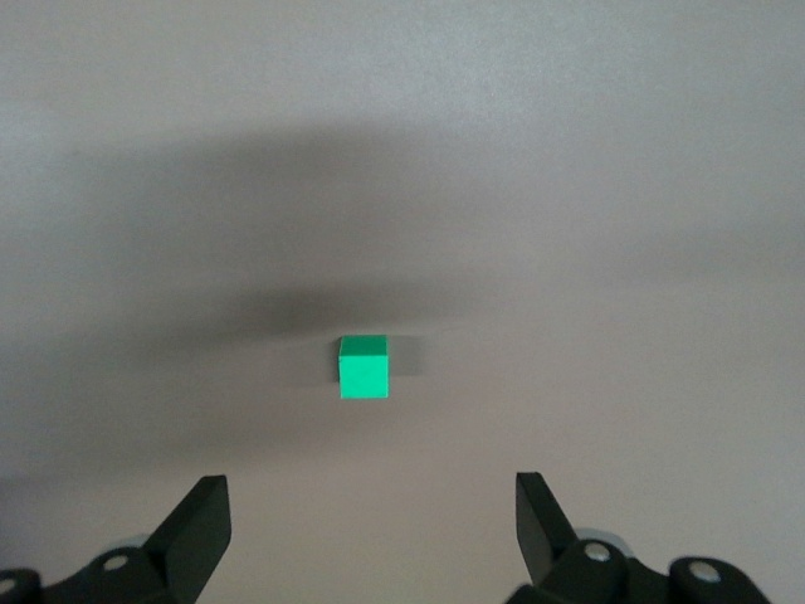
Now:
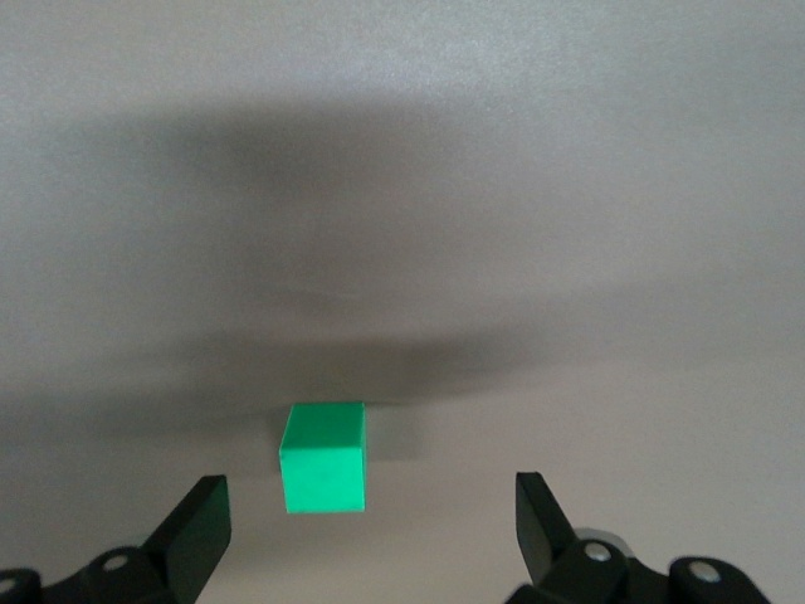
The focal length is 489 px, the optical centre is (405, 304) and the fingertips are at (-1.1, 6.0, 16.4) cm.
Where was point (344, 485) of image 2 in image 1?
[376, 379]
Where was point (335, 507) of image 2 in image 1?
[369, 394]
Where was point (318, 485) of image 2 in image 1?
[360, 378]
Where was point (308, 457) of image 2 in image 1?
[356, 360]
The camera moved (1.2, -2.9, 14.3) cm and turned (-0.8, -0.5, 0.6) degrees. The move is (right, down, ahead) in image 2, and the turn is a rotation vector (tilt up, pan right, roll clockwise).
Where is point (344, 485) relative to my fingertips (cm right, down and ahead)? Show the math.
In image 1: (376, 379)
Lens distortion: small
With the camera's turn undone = (376, 379) rotated by (0.8, 0.5, -0.6) degrees = (381, 372)
Disparity in y = 372 - 485 = -113 px
Pixels from centre = 372 - 304 = 68 px
Depth = (focal length * move down - pixels from centre * move ahead) / disparity = (489 * (-2.9) - 68 * 14.3) / (-113) = (-1418.1 - 972.4) / (-113) = -2390.5 / (-113) = 21.2 cm
Right of the camera = (x - centre x) * depth / focal length = (344 - 405) * 21.2 / 489 = -2.6 cm
Down from the camera = (y - centre y) * depth / focal length = (485 - 304) * 21.2 / 489 = 7.8 cm
From the fingertips = (right, down, depth) - fingertips = (-2.6, 7.8, 21.2) - (-1.1, 6.0, 16.4) = (-1.5, 1.8, 4.8) cm
Would the fingertips close on that exact spot? no
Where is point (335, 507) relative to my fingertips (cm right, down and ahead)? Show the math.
In image 1: (369, 394)
Lens distortion: small
With the camera's turn undone = (369, 394) rotated by (0.8, 0.5, -0.6) degrees = (374, 387)
Disparity in y = 387 - 507 = -120 px
Pixels from centre = 387 - 304 = 83 px
Depth = (focal length * move down - pixels from centre * move ahead) / disparity = (489 * (-2.9) - 83 * 14.3) / (-120) = (-1418.1 - 1186.9) / (-120) = -2605 / (-120) = 21.7 cm
Right of the camera ≈ -3.2 cm
Down from the camera ≈ 9.2 cm
From the fingertips = (right, down, depth) - fingertips = (-3.2, 9.2, 21.7) - (-1.1, 6.0, 16.4) = (-2.1, 3.2, 5.3) cm
Would the fingertips close on that exact spot? no
